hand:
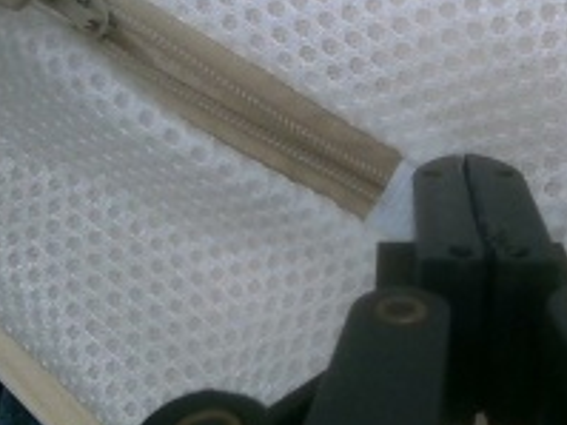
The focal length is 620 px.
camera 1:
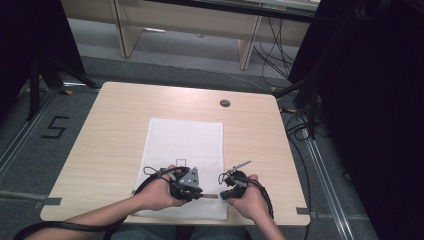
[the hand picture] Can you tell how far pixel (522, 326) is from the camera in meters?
0.067 m

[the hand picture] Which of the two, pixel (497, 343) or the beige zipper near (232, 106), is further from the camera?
the beige zipper near (232, 106)

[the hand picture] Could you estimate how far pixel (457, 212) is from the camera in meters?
0.076 m

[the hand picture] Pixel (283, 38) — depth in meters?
0.117 m

